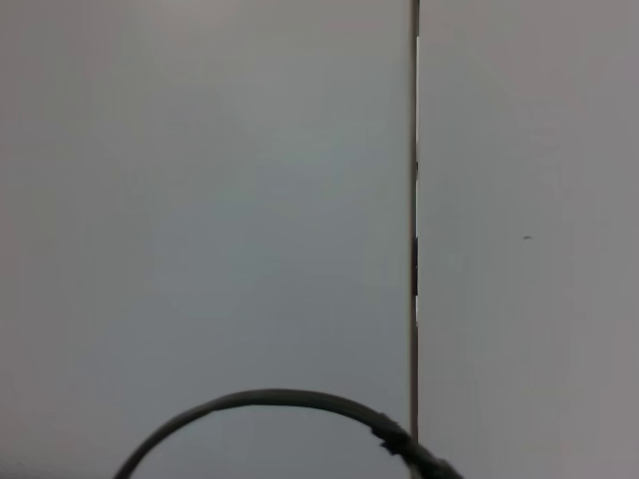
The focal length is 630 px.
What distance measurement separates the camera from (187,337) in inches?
19.08

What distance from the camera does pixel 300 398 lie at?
1.491ft

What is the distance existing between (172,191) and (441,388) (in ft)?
0.817

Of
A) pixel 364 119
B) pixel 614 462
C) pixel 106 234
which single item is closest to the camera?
pixel 614 462

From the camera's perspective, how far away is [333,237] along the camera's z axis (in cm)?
45.2

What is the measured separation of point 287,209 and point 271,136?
57 mm

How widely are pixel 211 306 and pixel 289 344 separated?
6.9 cm

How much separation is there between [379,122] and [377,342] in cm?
15.5

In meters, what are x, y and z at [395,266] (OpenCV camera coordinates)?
(0.053, 0.019, 0.436)

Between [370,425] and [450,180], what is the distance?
0.585 feet

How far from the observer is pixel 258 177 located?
470 millimetres

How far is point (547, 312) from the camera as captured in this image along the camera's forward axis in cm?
40.3

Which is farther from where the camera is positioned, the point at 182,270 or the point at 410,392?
the point at 182,270

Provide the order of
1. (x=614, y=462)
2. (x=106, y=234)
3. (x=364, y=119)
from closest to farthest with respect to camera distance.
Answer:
(x=614, y=462), (x=364, y=119), (x=106, y=234)

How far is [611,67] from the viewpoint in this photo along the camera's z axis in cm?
39.9

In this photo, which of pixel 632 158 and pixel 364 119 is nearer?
pixel 632 158

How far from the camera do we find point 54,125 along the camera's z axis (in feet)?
1.718

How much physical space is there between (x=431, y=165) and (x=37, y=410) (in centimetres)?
37.5

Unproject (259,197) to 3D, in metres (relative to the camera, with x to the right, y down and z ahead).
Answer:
(-0.045, -0.031, 0.469)

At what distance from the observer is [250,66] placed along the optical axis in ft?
1.557

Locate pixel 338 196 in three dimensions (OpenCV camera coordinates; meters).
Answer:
(0.014, -0.031, 0.451)

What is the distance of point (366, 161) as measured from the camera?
0.446 meters

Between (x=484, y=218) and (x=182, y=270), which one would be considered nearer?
(x=484, y=218)
